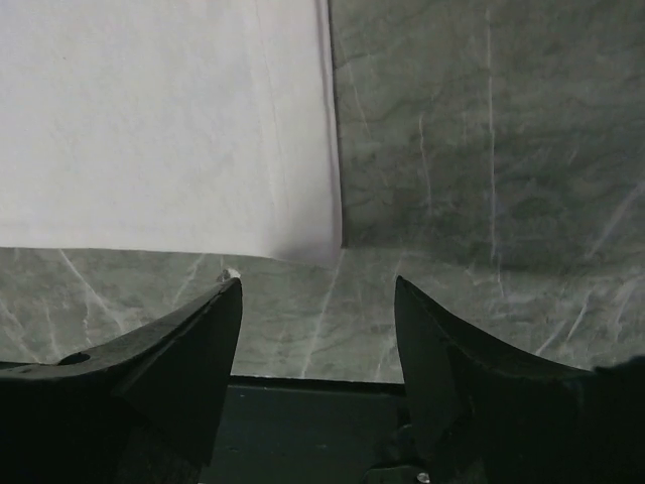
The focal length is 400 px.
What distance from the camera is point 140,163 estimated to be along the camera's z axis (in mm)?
164

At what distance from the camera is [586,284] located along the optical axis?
0.157 meters

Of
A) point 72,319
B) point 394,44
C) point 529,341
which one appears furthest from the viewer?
point 72,319

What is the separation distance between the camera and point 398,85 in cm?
13.0

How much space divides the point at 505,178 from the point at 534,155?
0.012 metres

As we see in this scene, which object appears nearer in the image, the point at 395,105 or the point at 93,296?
the point at 395,105

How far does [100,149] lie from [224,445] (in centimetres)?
20.2

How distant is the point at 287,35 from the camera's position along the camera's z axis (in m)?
0.128

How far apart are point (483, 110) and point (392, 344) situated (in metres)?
0.115

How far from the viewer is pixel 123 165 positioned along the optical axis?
166 mm

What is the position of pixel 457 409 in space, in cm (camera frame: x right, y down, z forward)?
(2.4, 3.2, 7.3)

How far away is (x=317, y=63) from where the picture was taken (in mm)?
130

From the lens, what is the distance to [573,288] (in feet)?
0.520

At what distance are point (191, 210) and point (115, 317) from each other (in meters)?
0.097

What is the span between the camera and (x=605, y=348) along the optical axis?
0.171 m

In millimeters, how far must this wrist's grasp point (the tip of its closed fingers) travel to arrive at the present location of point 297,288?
37

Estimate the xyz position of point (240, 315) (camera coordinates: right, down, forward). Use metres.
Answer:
(-0.033, 0.028, 0.147)

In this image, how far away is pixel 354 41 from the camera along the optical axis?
0.125 meters

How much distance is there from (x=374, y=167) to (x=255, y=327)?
0.107 meters

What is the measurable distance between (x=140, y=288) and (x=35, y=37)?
11.7cm

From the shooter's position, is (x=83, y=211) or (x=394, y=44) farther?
(x=83, y=211)

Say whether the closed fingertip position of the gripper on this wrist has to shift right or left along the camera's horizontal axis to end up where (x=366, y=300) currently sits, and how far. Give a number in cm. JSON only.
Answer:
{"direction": "right", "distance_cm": 2.2}

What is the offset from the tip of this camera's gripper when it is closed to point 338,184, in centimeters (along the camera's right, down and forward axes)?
(0.8, -4.0, 0.3)

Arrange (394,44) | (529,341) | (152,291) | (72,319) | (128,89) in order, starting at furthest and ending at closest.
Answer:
(72,319), (152,291), (529,341), (128,89), (394,44)

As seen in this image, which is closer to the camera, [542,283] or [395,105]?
[395,105]

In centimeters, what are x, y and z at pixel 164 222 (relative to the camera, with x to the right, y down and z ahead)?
(-7.5, -0.8, 17.8)

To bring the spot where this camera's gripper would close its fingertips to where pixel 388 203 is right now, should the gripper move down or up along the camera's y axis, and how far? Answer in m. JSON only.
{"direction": "up", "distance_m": 0.033}
